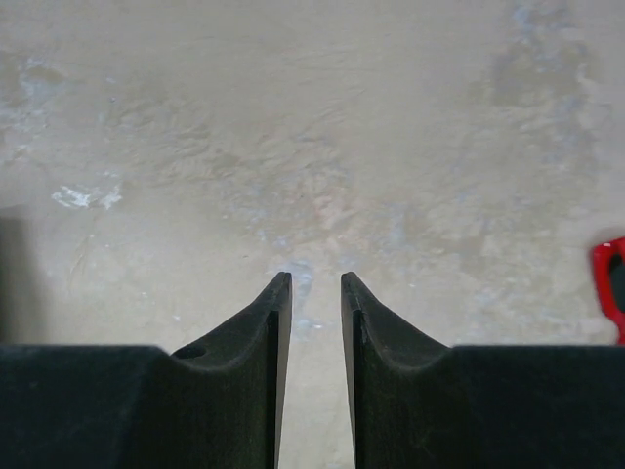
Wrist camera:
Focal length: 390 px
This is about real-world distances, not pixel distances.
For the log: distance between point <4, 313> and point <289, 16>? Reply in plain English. It's about 28.4 centimetres.
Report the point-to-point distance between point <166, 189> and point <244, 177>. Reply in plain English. Estimated: 5.4 centimetres.
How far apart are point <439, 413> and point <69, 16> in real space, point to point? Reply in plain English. About 32.6 centimetres, straight-line.
